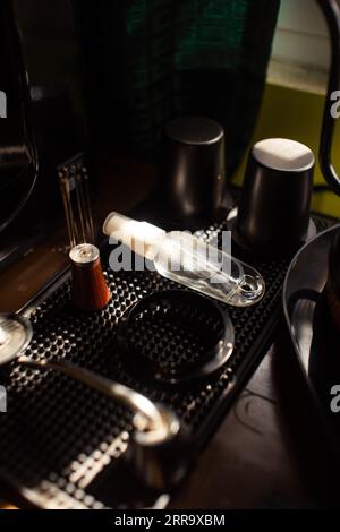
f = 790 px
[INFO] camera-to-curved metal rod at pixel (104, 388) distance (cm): 47.4
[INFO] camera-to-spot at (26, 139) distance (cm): 57.6
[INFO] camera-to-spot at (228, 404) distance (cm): 51.0
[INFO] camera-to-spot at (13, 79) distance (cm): 55.2
